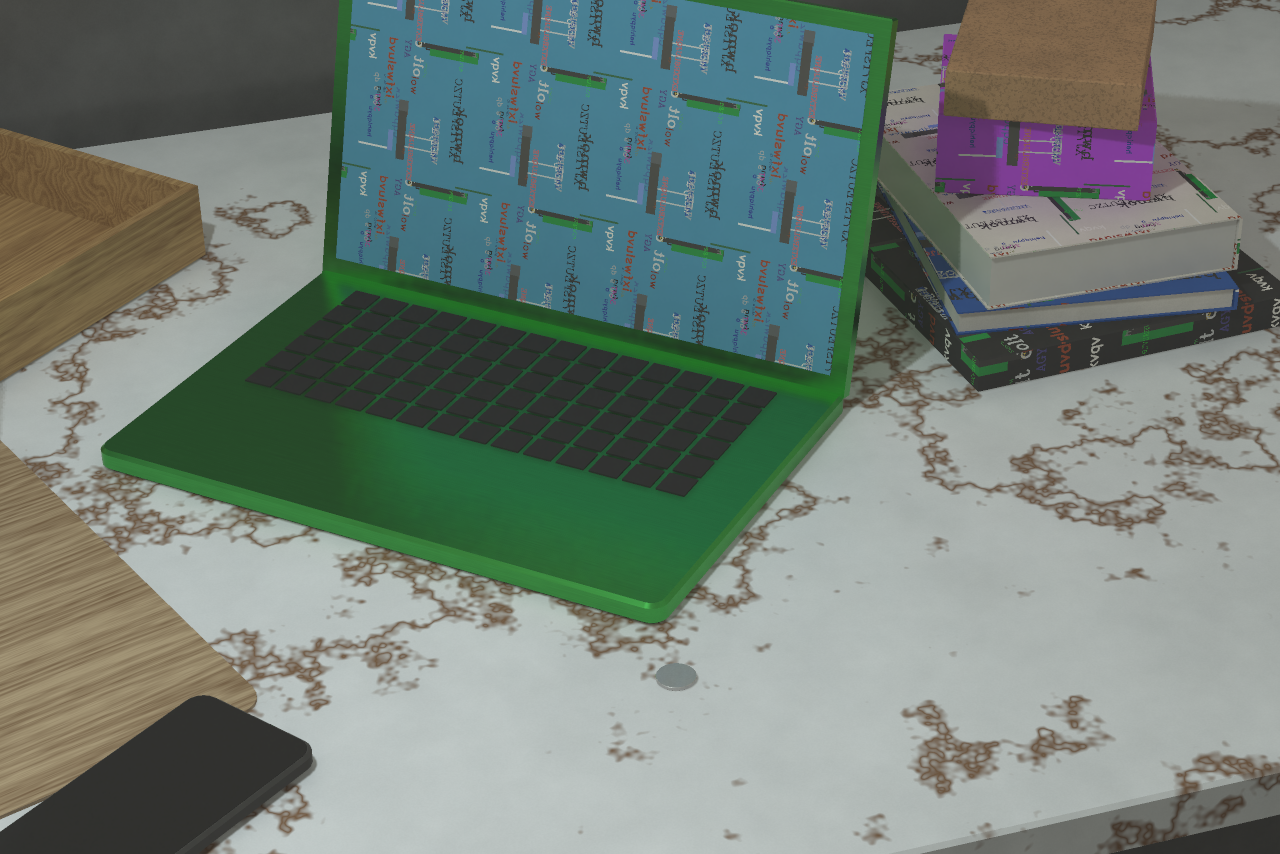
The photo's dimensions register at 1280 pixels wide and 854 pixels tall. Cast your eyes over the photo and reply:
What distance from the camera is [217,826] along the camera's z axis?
110.6 cm

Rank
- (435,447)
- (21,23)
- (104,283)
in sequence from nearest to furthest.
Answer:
(435,447)
(104,283)
(21,23)

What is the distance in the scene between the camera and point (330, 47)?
1.744 m

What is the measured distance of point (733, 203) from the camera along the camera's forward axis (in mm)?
1393

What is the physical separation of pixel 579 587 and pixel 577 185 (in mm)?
278

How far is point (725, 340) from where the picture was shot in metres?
1.415

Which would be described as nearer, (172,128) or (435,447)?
(435,447)

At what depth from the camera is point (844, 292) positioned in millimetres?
1378

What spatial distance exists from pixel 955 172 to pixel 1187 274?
0.139 m

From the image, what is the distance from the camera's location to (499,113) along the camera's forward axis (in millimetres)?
1443

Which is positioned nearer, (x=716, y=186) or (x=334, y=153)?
(x=716, y=186)

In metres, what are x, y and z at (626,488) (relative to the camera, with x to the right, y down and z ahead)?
(-0.007, 0.031, 1.318)

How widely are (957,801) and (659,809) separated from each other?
5.02 inches

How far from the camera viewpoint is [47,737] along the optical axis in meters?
1.170

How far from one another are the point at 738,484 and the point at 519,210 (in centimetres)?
23.1

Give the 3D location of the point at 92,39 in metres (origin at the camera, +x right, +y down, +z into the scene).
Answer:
(-0.352, -0.249, 1.692)

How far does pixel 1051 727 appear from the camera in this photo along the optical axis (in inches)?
45.98
